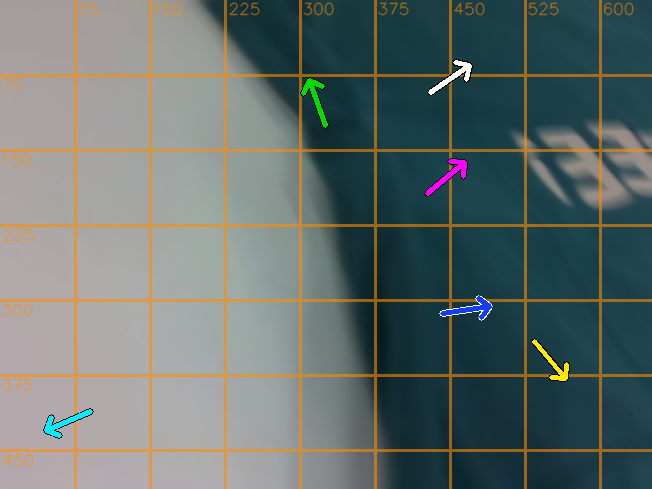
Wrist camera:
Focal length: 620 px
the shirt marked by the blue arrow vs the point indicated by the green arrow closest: shirt marked by the blue arrow
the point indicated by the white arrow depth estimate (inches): 14.5
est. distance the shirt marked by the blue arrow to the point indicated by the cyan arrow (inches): 6.6
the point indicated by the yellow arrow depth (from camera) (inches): 9.6
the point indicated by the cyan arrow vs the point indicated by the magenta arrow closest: point indicated by the cyan arrow
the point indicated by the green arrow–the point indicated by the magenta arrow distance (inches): 3.4
